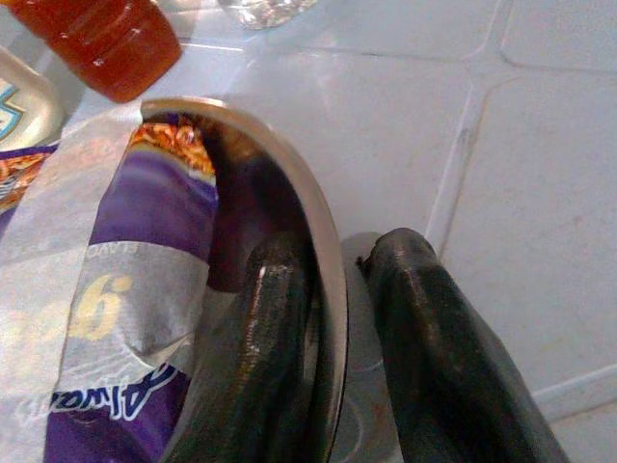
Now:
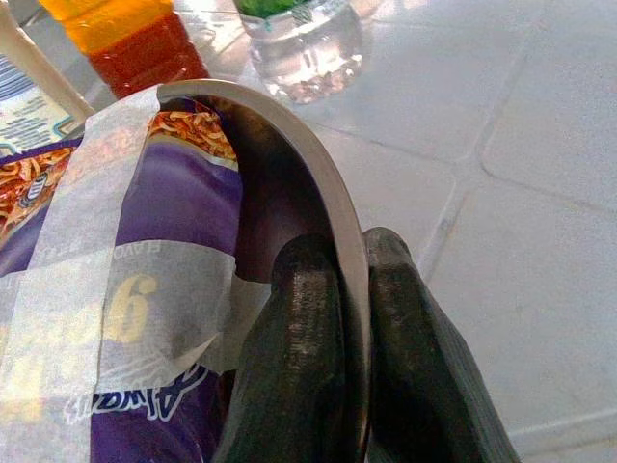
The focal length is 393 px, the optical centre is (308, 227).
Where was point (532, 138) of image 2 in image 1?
[562, 9]
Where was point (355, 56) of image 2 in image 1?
out of view
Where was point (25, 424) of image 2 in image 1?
out of view
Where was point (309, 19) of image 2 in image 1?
out of view
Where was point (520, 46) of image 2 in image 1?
out of view
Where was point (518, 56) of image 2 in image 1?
out of view
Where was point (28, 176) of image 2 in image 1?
out of view
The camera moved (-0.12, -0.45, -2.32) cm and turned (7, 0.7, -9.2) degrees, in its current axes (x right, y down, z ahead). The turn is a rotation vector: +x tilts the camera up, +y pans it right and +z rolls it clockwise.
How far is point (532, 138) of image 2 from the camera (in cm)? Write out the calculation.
Same point in image 1: (562, 9)
Lens distortion: small
Corrected for the turn = (562, 9) rotated by (-7, -0.7, 9.2) degrees = (569, 109)
Disparity in x = 569 - 532 = 37 px
Pixels from centre = 569 - 308 = 261 px
Depth = (focal length * move right - pixels from centre * move ahead) / disparity = (393 * (-0.12) - 261 * (-2.32)) / 37 = (-47.16 - (-605.52)) / 37 = 558.36 / 37 = 15.1 cm
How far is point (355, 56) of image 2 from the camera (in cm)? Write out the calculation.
Same point in image 1: out of view, so can't triangulate
Depth ~ 21.3 cm
